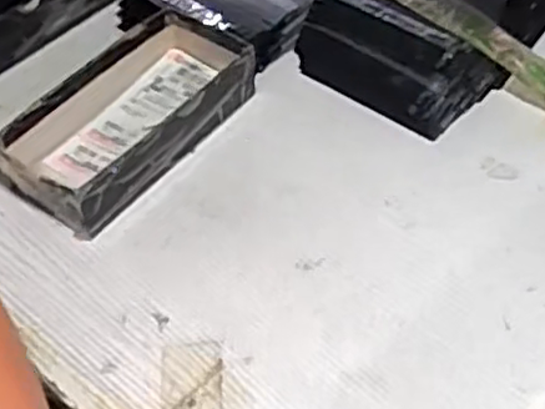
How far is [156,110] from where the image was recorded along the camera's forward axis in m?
0.709

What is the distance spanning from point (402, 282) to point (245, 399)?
147 mm

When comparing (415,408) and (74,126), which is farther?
(74,126)

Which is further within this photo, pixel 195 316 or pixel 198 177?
pixel 198 177

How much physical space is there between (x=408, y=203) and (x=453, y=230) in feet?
0.136

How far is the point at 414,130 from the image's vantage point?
0.701 meters

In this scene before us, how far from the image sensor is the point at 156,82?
0.732 meters

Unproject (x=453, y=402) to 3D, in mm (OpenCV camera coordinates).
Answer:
(121, 132, 540)

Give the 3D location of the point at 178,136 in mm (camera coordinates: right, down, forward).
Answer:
(-77, -56, 658)

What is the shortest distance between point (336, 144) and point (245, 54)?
0.361ft

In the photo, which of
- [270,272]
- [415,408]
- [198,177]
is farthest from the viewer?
[198,177]

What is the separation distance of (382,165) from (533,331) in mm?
183

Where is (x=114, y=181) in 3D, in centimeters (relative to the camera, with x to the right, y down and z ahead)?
(-12.2, -1.8, 61.7)

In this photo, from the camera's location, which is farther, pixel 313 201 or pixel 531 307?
pixel 313 201

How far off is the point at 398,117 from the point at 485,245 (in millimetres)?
152

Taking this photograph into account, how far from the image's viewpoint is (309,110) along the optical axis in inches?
28.53

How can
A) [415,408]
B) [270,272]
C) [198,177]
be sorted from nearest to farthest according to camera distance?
[415,408]
[270,272]
[198,177]

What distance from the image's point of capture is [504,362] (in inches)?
21.98

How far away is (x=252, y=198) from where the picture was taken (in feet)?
2.146

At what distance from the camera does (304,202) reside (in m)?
0.649

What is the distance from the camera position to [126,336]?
579 mm

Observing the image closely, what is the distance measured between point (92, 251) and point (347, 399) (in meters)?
0.229

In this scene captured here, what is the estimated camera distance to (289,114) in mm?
723
